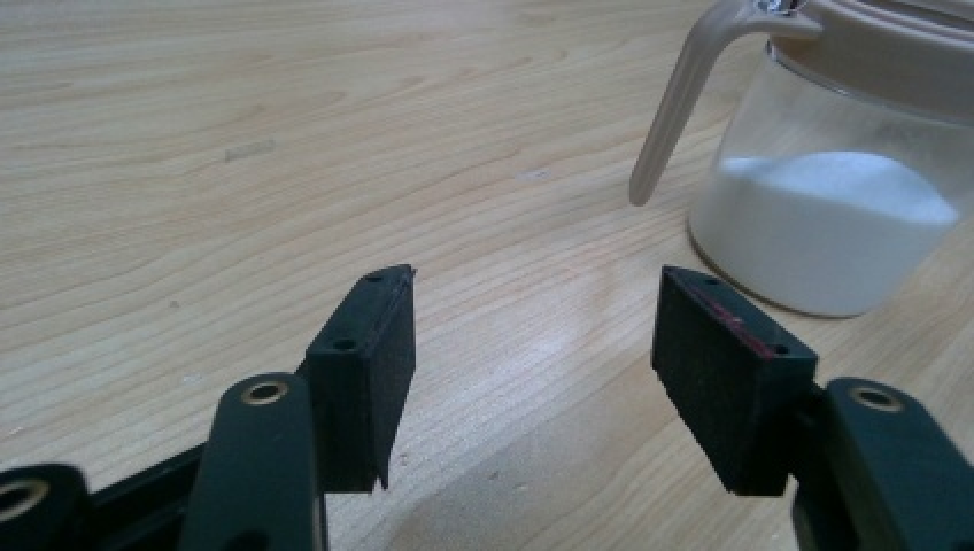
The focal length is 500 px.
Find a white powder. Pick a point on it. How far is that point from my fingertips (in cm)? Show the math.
Where the fingertips would meet: at (532, 304), depth ~ 11.2 cm
White powder: at (816, 223), depth ~ 15.9 cm
Ahead = object depth - fingertip depth = 15.9 - 11.2 = 4.7 cm
Right of the fingertips ~ 9.6 cm
Down from the fingertips ~ -2.3 cm
Total distance = sqrt(ahead**2 + right**2 + down**2) = sqrt(4.7**2 + 9.6**2 + (-2.3)**2) = 10.9 cm
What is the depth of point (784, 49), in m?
0.15
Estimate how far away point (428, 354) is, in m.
0.15
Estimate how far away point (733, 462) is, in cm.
7.4
